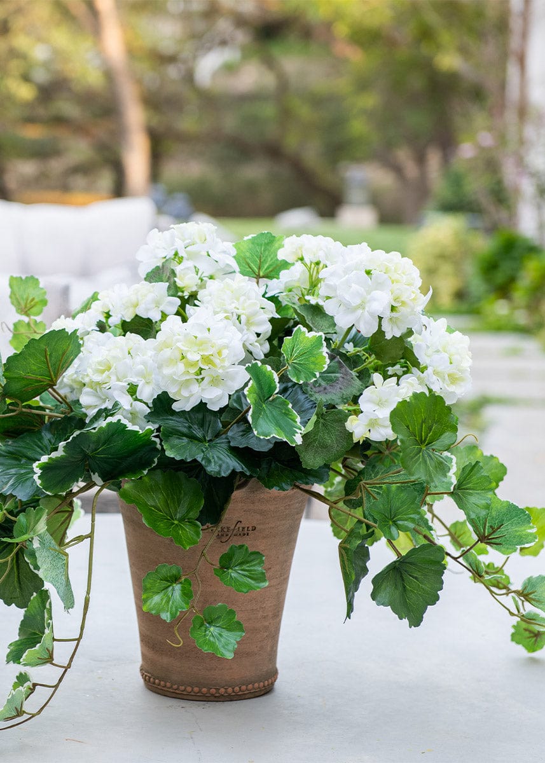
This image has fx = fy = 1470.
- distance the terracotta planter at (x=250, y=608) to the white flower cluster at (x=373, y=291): 1.0 ft.
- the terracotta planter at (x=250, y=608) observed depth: 4.2 ft.
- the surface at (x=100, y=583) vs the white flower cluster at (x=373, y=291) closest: The white flower cluster at (x=373, y=291).
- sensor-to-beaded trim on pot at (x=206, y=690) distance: 4.2 ft.
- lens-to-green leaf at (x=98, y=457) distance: 3.8 ft.
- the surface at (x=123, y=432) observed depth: 3.8 ft.
